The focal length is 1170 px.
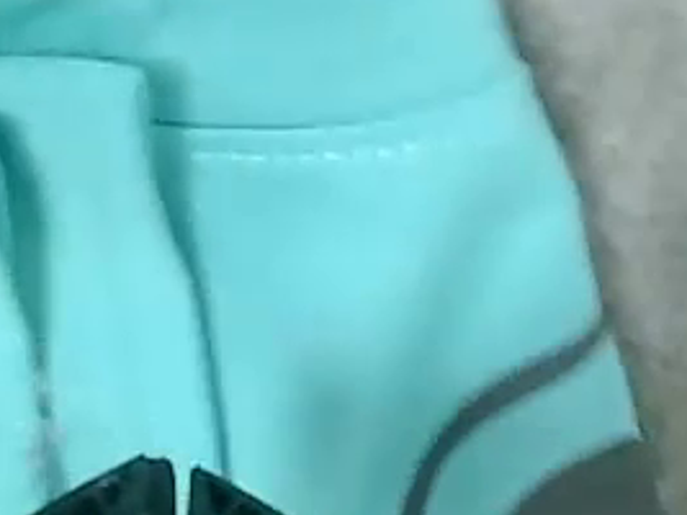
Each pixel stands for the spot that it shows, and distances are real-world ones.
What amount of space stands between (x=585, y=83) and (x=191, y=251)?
6.4cm

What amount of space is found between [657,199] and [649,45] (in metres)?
0.023

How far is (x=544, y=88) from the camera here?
0.174 m

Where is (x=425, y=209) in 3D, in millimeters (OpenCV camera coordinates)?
(10, -6, 152)

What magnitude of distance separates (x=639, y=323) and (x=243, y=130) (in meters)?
0.075

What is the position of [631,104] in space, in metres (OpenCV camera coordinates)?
(0.041, -0.022, 0.177)

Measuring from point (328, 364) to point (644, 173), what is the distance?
0.059 m

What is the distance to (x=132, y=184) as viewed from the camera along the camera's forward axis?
14.5 cm

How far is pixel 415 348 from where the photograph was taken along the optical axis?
156 millimetres

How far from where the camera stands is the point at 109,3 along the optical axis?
139 millimetres

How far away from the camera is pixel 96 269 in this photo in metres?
0.148

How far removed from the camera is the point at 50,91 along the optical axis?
14.2cm

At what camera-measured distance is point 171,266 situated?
14.8cm

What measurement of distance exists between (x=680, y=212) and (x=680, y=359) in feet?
0.078

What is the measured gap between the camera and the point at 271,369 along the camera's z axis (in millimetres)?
154

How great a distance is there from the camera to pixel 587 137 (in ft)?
0.582

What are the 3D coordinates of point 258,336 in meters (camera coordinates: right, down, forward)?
(-0.011, 0.010, 0.153)
